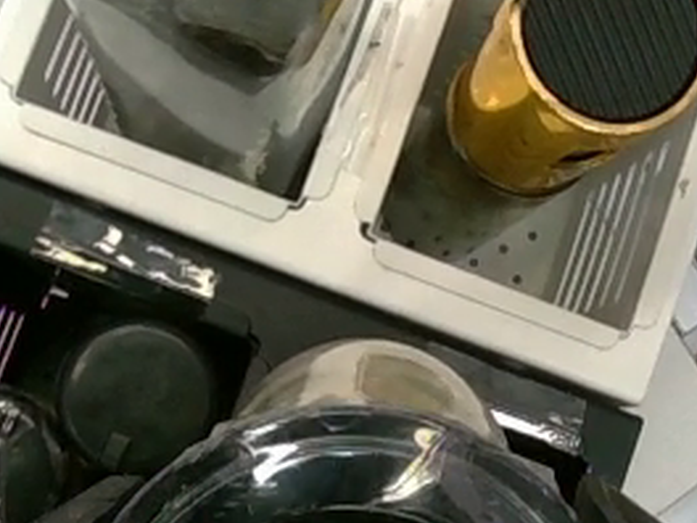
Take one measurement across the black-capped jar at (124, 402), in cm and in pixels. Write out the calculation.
Real size ≈ 3.7 cm
Edges: (72, 441), (198, 349)
Apparent size = √((198 - 72)² + (441 - 349)²) = 156 px
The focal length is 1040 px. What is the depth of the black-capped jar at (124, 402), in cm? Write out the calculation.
Distance = focal length × real size / apparent size = 1040 × 3.7 / 156 = 24.7 cm
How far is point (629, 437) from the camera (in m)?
0.273
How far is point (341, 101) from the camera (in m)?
0.263
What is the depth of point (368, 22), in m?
0.266
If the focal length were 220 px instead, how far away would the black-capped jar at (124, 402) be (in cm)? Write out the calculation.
Distance = focal length × real size / apparent size = 220 × 3.7 / 156 = 5.2 cm
